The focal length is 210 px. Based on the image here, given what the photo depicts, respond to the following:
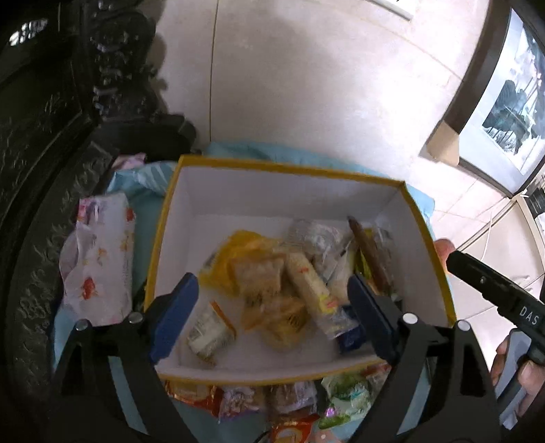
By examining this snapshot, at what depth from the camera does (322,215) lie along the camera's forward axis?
0.340m

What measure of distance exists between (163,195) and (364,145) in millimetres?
407

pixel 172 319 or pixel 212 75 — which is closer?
pixel 172 319

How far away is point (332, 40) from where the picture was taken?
0.235 m

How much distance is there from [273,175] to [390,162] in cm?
34.0

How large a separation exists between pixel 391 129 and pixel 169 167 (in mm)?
437

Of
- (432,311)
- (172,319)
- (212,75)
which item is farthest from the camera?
(212,75)

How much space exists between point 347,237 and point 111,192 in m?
0.377

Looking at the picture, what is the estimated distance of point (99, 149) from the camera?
0.870 feet

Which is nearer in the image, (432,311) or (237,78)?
(432,311)

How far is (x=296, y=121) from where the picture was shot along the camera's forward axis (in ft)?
1.220

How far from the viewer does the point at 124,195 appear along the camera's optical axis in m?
0.241

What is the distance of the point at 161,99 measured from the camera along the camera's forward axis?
0.315m

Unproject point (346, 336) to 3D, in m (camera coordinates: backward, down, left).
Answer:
(-0.227, 0.144, -0.093)

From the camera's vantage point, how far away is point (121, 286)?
0.208 m

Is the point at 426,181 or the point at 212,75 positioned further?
the point at 426,181

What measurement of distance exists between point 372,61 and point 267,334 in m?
0.439

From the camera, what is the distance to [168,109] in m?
0.335

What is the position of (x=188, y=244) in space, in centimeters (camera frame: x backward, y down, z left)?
(-29.3, 3.3, 12.2)

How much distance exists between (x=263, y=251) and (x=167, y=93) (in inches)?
13.09

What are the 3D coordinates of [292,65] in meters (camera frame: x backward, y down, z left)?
(-0.279, -0.256, -0.033)

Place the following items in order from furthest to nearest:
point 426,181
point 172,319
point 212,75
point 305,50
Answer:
1. point 426,181
2. point 212,75
3. point 305,50
4. point 172,319

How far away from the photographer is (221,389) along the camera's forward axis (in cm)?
17.5
